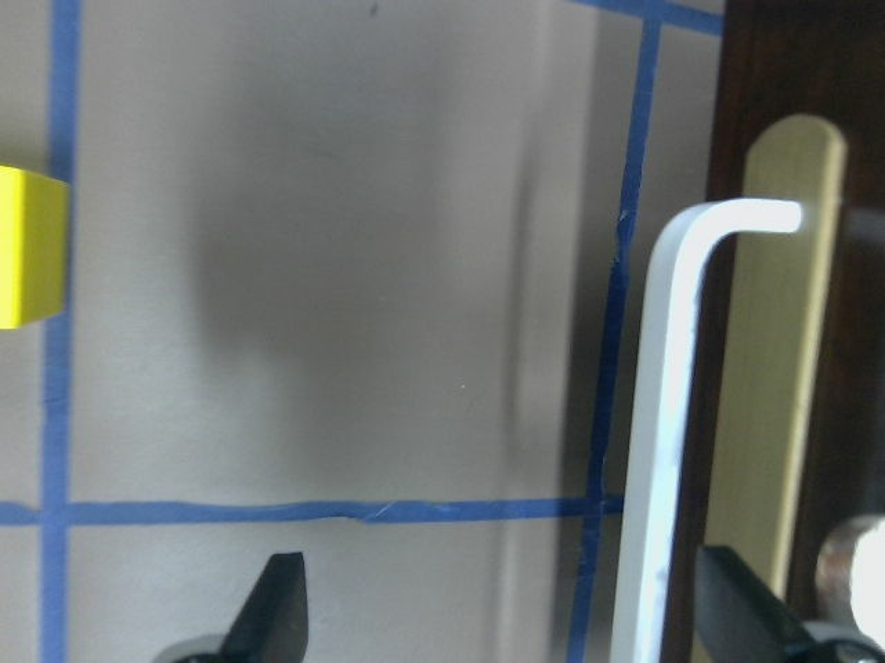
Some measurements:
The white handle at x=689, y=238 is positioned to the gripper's right.
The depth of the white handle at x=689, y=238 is 7 inches.
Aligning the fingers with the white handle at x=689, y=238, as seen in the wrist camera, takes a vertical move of 3 inches up.
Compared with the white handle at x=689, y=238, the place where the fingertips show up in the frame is lower.
